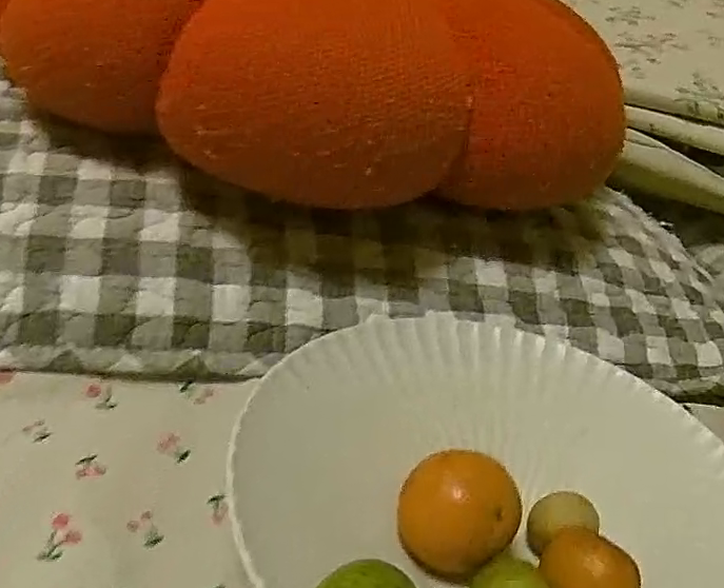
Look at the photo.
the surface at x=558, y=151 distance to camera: 36.0 centimetres
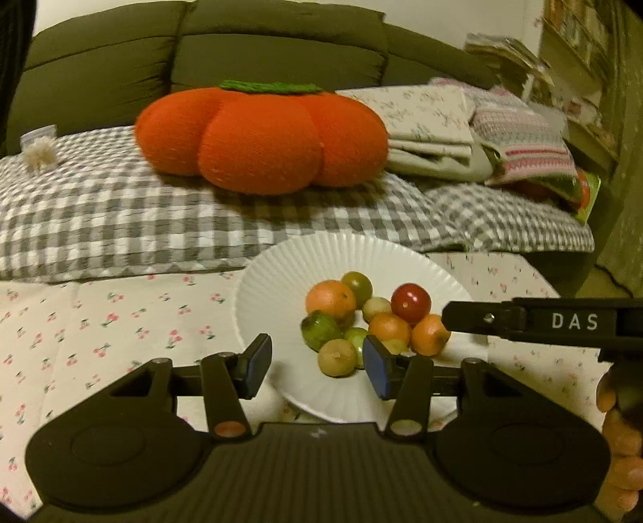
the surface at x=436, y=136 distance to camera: 49.1 centimetres
